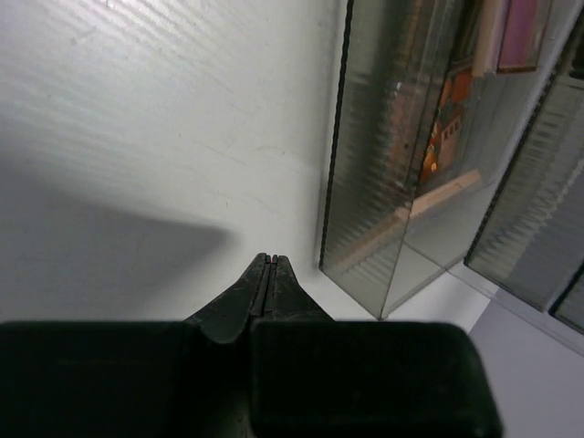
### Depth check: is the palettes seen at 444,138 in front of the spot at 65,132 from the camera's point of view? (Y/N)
N

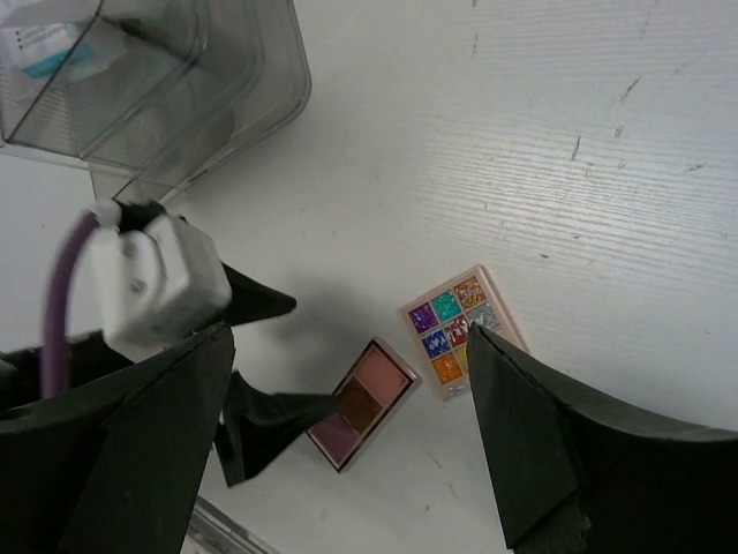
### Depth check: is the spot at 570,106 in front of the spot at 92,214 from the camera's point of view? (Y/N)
N

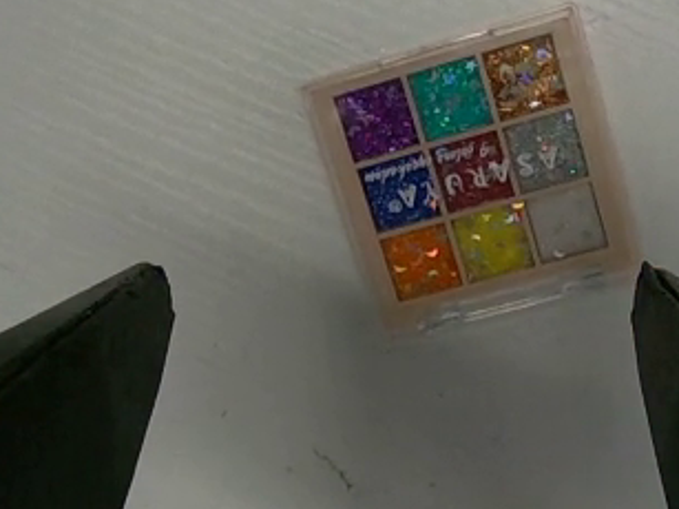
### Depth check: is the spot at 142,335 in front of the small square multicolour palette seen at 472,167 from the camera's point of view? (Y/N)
Y

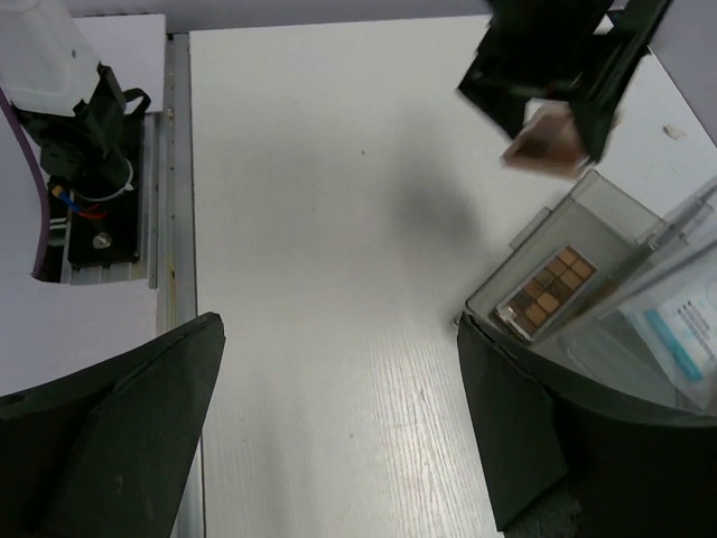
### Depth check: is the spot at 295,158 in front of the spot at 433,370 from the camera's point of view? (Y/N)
N

